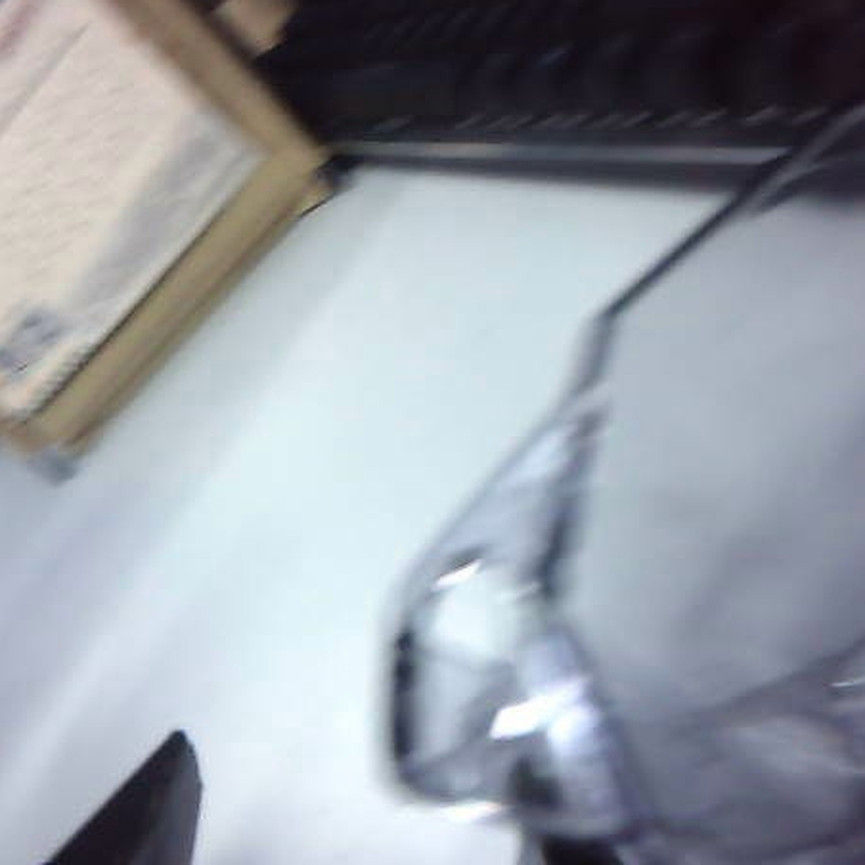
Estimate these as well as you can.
If a spotlight crossed the photo starting at the right edge, would it light the beige desk calendar before or after lighting the centre?
A: before
B: after
B
Swinging the camera right or left would put the beige desk calendar closer to the centre of view. Which is it?
A: right
B: left
B
If the photo were flipped horizontally, which side would the black keyboard at pixel 686,56 be on, left or right?
A: left
B: right
A
